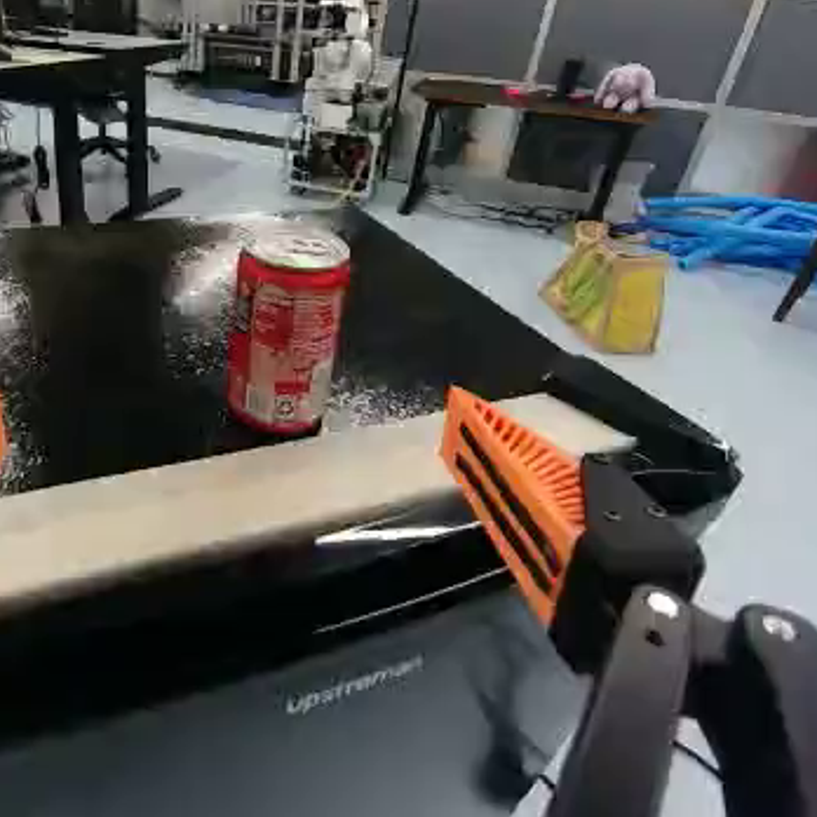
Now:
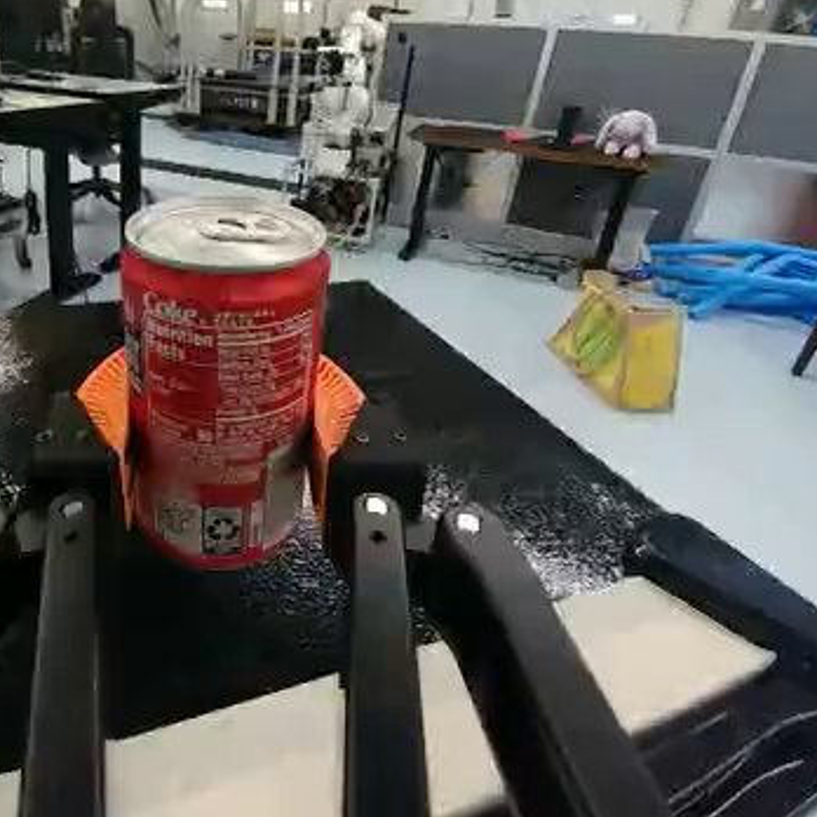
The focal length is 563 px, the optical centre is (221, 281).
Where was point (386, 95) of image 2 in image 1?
[388, 49]
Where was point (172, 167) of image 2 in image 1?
[177, 126]
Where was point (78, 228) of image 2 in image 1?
[87, 185]
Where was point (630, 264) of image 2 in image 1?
[625, 217]
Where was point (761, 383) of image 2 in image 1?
[744, 329]
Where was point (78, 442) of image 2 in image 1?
moved
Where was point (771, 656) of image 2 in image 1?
[632, 442]
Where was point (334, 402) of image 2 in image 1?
moved
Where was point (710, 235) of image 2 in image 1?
[705, 189]
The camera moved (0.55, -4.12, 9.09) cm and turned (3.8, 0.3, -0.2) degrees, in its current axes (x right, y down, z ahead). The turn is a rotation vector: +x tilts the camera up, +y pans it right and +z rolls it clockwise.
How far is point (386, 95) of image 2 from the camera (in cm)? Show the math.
Match in image 1: (388, 49)
Lens distortion: small
Corrected for the turn = (388, 49) rotated by (-3.8, -0.3, 0.2) degrees = (381, 92)
Disparity in x = 381 - 386 = -5 px, too small to triangulate
Depth by eye ~ 328.9 cm
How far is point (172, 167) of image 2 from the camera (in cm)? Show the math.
Match in image 1: (177, 126)
Lens distortion: small
Corrected for the turn = (177, 126) rotated by (-3.8, -0.3, 0.2) degrees = (175, 165)
Disparity in x = 175 - 172 = 3 px, too small to triangulate
Depth by eye ~ 452.8 cm
